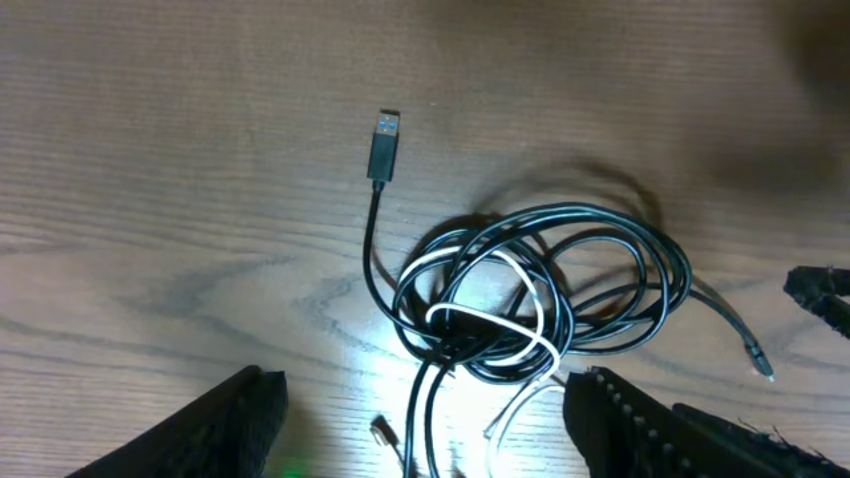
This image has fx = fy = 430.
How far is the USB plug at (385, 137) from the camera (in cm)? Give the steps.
Actual size ~ 4.7 cm
Endpoints: (378, 188), (389, 110)
Size in pixels = sqrt((389 - 378)**2 + (188 - 110)**2) = 79 px
Distance from the camera = focal length * actual size / size in pixels = 430 * 4.7 / 79 = 25.6 cm
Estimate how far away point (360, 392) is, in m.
0.300
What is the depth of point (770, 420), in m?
0.293
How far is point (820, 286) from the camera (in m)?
0.189
